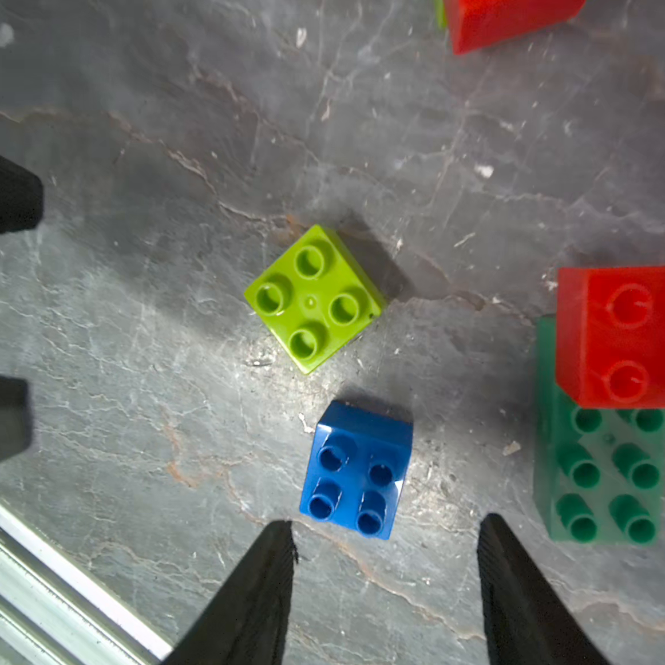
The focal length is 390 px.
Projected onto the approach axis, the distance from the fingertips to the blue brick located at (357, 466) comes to 3.1 centimeters.
